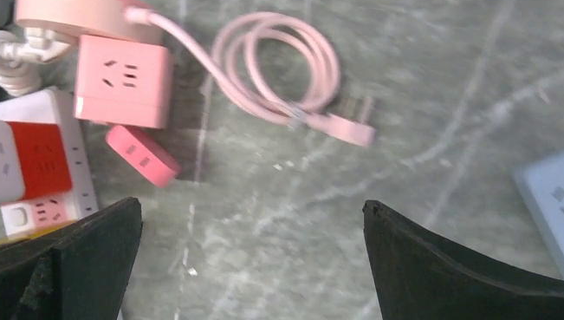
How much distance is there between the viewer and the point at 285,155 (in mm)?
315

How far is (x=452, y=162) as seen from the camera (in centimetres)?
29.8

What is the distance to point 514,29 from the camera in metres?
0.286

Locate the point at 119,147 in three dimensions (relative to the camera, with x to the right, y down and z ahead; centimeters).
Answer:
(-11.5, -0.9, 26.1)

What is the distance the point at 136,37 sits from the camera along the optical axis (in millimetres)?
256

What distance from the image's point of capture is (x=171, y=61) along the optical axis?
279mm

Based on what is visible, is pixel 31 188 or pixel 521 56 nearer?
pixel 31 188

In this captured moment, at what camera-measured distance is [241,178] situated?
1.056 ft

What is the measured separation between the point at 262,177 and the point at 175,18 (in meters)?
0.158

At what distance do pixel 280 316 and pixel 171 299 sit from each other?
10.0 centimetres

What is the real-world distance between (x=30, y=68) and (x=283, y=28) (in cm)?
21.6

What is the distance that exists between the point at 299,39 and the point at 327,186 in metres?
0.122

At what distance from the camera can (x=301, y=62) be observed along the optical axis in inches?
12.20

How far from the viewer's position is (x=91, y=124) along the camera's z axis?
33.9 centimetres

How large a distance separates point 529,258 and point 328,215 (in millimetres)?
155

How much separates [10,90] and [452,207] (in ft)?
1.246

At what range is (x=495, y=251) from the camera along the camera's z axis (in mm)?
297

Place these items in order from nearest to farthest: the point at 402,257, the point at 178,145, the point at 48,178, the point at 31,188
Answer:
1. the point at 402,257
2. the point at 31,188
3. the point at 48,178
4. the point at 178,145

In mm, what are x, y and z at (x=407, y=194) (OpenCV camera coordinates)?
(100, 28, 304)

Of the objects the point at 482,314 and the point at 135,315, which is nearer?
the point at 482,314

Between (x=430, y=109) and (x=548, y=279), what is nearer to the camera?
(x=548, y=279)

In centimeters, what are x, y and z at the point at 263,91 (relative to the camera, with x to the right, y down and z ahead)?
(-1.3, -4.7, 26.0)

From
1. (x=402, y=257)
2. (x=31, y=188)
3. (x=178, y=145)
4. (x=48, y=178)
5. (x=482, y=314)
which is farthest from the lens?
(x=178, y=145)
